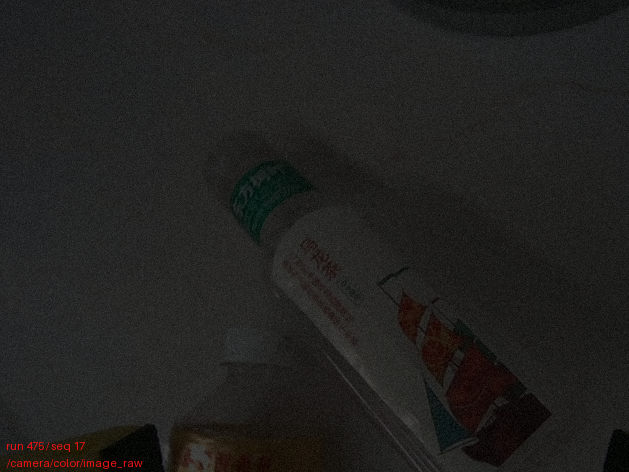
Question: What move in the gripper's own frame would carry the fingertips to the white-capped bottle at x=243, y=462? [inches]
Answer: left by 2.0; down by 2.6; forward by 2.2

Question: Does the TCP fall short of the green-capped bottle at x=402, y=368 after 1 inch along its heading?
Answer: yep

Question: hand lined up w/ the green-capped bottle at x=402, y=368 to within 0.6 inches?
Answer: nope

